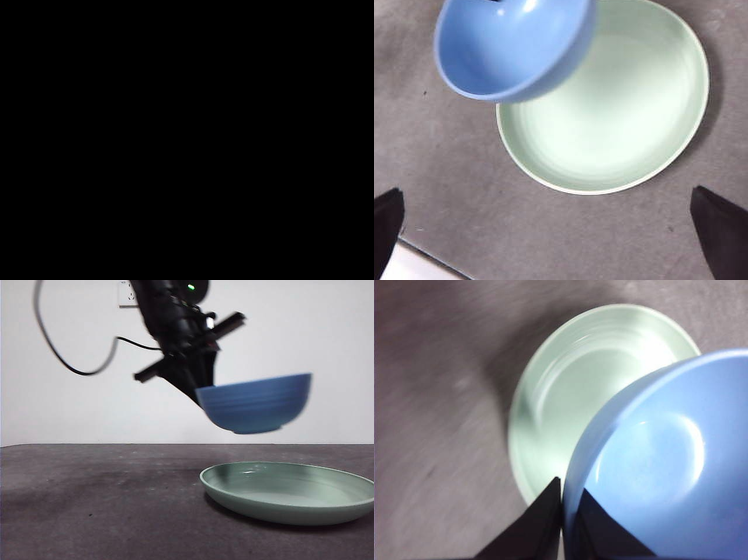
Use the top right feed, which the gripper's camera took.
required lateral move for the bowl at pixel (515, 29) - left
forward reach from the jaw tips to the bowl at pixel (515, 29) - 24.0 cm
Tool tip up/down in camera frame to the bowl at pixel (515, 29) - up
